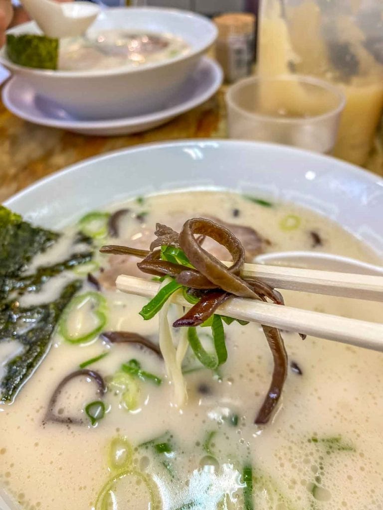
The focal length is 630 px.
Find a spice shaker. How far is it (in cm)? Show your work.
Position in the image: (235, 44)
Opposite edges: (235, 13), (235, 81)
Apparent size = 81 - 13 = 68 px
Real size ≈ 5.8 cm
Depth = focal length × real size / apparent size = 630 × 5.8 / 68 = 53.7 cm
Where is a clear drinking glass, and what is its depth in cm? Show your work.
Position in the image: (285, 111)
Opposite edges: (227, 105), (339, 116)
Apparent size = √((339 - 227)² + (116 - 105)²) = 113 px
Real size ≈ 7.4 cm
Depth = focal length × real size / apparent size = 630 × 7.4 / 113 = 41.3 cm
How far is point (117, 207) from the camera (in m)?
0.39
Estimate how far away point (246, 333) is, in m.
0.32
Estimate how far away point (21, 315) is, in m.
0.33
